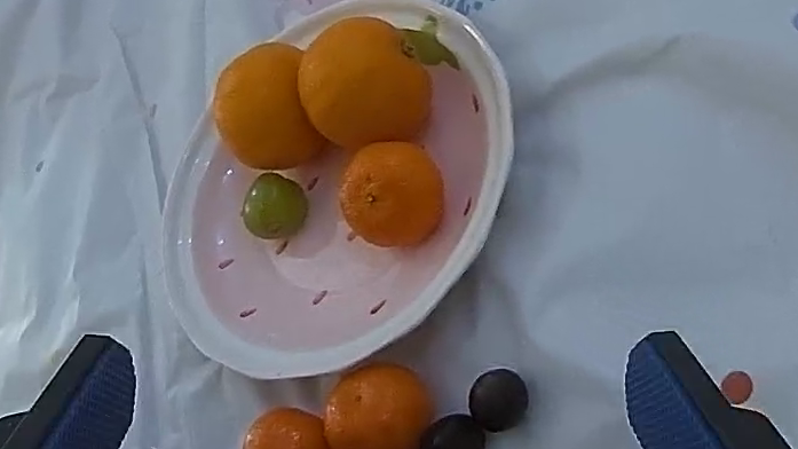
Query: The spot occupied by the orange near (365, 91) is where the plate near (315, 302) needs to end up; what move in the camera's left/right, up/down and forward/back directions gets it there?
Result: Right: 24 mm, up: 97 mm, back: 21 mm
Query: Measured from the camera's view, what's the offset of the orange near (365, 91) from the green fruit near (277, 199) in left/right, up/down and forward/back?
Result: Right: 44 mm, up: 49 mm, back: 37 mm
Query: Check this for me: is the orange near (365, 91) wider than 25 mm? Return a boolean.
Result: True
